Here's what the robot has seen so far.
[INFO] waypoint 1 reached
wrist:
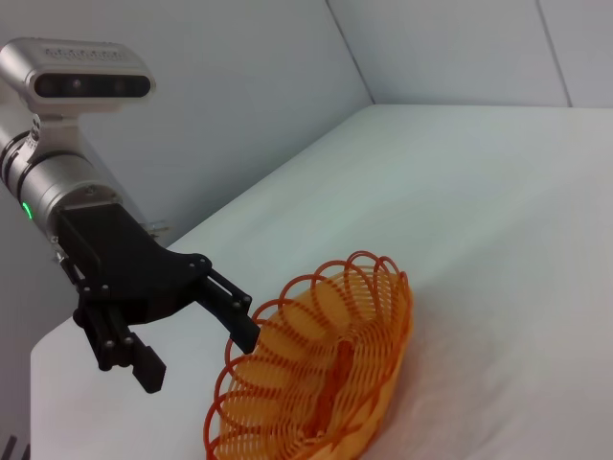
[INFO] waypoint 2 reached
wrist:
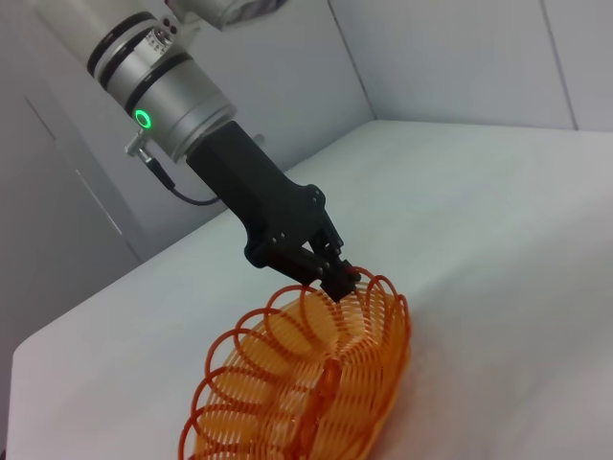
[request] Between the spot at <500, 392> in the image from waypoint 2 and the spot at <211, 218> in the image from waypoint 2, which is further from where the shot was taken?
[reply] The spot at <211, 218> in the image from waypoint 2 is farther.
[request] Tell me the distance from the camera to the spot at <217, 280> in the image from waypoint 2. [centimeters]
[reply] 63.4 centimetres, roughly.
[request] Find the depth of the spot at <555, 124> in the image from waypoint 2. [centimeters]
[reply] 56.8 centimetres or so.
